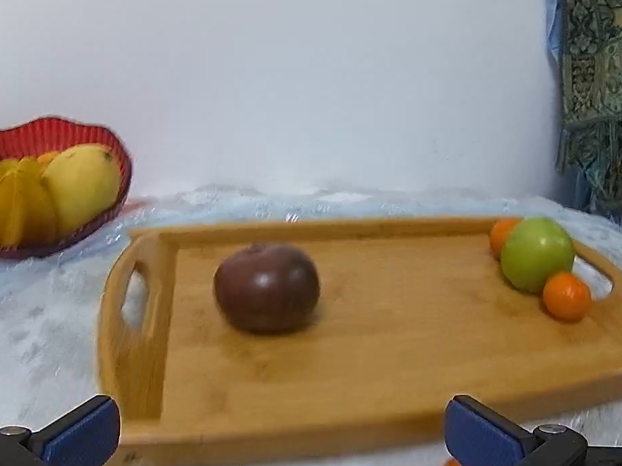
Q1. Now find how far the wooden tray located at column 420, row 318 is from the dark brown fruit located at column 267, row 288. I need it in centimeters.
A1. 10.9 centimeters

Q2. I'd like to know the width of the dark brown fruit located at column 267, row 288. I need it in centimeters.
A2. 6.4 centimeters

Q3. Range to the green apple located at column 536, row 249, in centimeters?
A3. 33.6 centimeters

